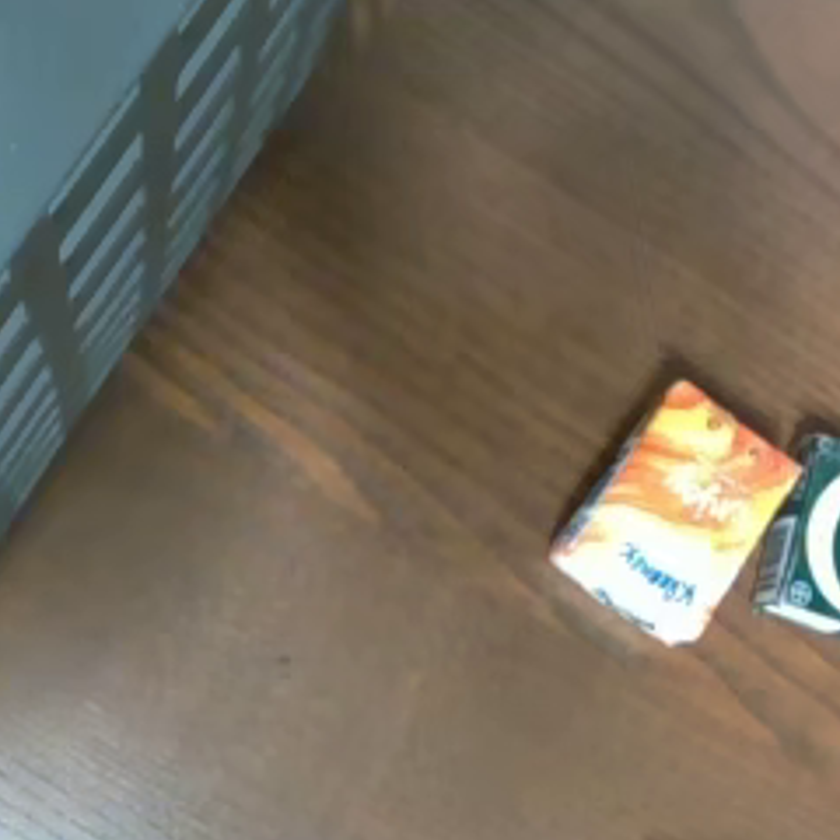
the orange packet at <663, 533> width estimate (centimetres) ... 5.1
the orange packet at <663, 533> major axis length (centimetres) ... 7.4
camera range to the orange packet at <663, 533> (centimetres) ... 36.9
